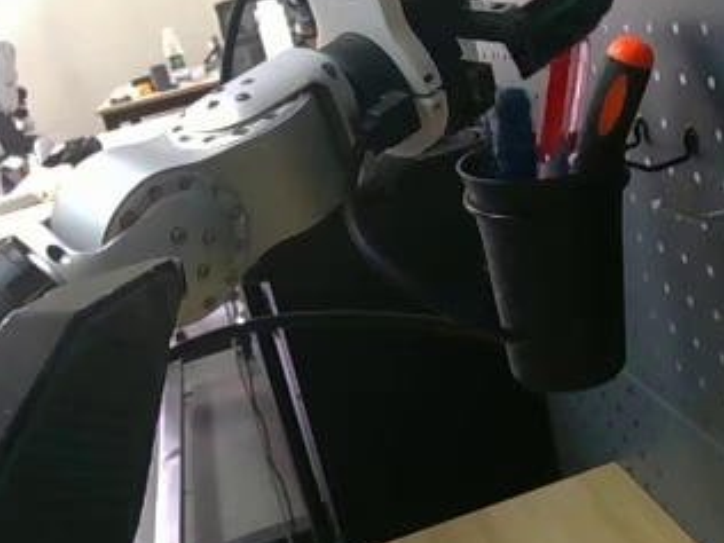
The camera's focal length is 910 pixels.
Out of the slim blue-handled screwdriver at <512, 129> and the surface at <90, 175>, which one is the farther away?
Looks like the slim blue-handled screwdriver at <512, 129>.

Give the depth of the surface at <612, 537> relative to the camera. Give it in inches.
The depth is 23.2 in.

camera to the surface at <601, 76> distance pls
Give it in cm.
Estimated at 38.9 cm.

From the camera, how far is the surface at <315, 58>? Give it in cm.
The surface at <315, 58> sits about 33.9 cm away.

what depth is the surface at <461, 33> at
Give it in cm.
Approximately 37.3 cm.

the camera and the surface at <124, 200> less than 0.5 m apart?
Yes

